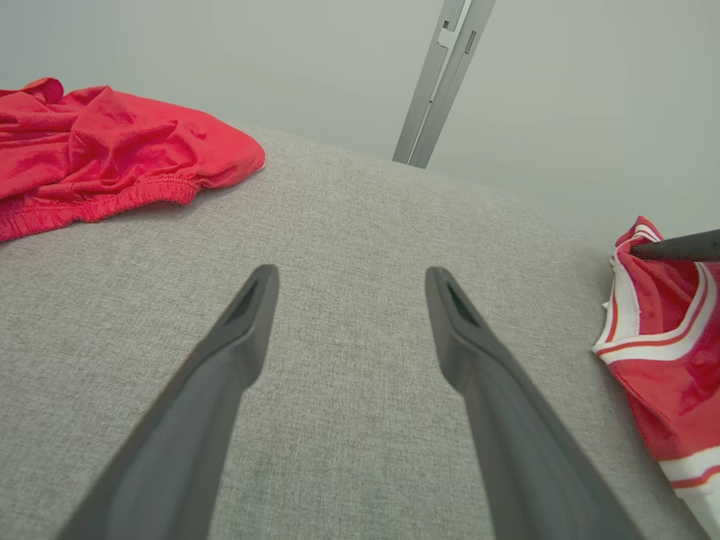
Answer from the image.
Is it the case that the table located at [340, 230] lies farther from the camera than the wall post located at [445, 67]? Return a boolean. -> False
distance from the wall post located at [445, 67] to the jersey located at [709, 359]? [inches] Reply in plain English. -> The wall post located at [445, 67] and the jersey located at [709, 359] sit about 22.9 in from each other.
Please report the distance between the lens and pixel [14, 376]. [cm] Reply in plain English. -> Seen from the camera, pixel [14, 376] lies at a depth of 15.1 cm.
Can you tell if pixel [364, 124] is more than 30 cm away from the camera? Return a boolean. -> True
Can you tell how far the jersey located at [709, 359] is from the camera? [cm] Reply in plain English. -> The estimated depth of the jersey located at [709, 359] from the camera is 24.3 cm.
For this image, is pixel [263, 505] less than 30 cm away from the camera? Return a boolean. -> True
